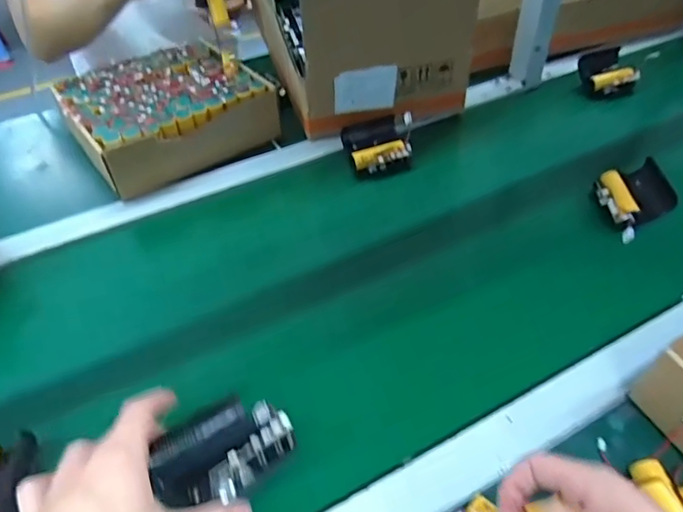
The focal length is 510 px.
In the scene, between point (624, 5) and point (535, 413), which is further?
point (624, 5)

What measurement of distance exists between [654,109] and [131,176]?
89.4 centimetres

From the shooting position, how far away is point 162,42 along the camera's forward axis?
3.222ft

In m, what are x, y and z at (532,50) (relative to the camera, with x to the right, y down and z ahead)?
(0.290, -0.312, 0.773)

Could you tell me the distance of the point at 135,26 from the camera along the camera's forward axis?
95.2 cm

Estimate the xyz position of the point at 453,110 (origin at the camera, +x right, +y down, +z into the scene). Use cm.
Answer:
(16.5, -21.5, 75.0)

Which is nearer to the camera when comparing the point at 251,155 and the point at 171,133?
the point at 171,133

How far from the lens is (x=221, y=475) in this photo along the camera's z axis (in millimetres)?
293

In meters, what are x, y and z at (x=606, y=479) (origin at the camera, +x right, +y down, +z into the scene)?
(0.137, 0.115, 0.263)

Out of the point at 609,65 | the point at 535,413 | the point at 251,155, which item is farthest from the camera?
the point at 609,65

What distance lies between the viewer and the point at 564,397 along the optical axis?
1.401ft

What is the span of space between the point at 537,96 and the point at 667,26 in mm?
443

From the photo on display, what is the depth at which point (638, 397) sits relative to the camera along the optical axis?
0.412 m

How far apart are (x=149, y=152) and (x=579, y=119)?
0.658m

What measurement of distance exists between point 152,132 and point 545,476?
1.791 ft

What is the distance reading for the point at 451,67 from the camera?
2.296 ft

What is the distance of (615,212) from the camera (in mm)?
569

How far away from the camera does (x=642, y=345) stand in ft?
1.502

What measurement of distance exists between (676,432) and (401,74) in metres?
0.514

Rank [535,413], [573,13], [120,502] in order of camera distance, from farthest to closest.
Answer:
[573,13] > [535,413] > [120,502]

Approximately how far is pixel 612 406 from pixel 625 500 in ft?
0.607

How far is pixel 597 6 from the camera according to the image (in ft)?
3.616

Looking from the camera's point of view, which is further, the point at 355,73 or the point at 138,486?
the point at 355,73
